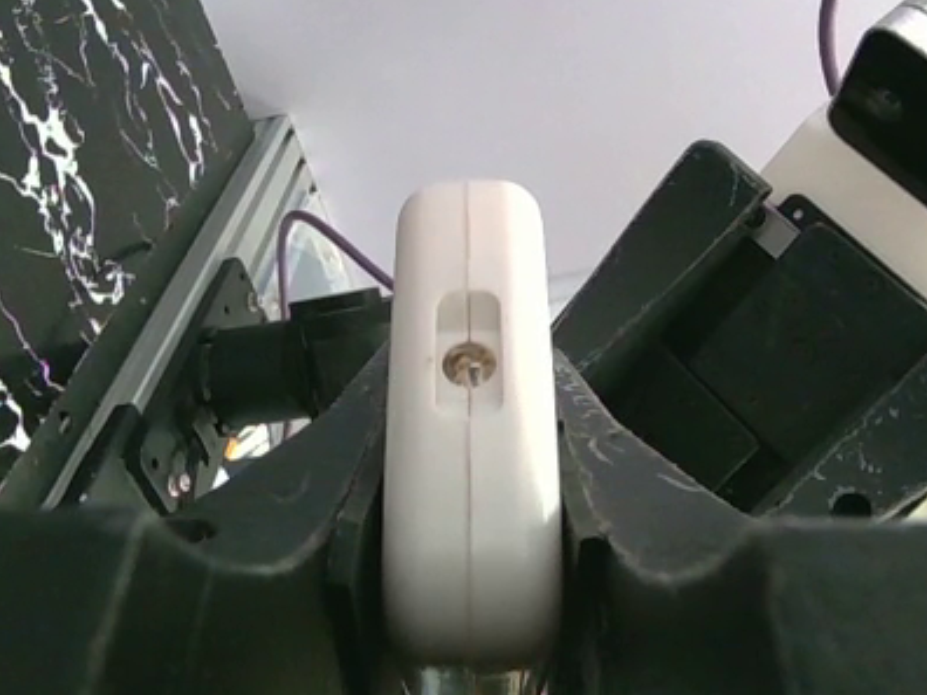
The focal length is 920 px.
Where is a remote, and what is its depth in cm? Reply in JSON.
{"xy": [476, 424], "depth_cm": 8.4}
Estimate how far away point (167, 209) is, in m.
0.578
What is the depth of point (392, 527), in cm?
8.0
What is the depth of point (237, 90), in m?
0.796
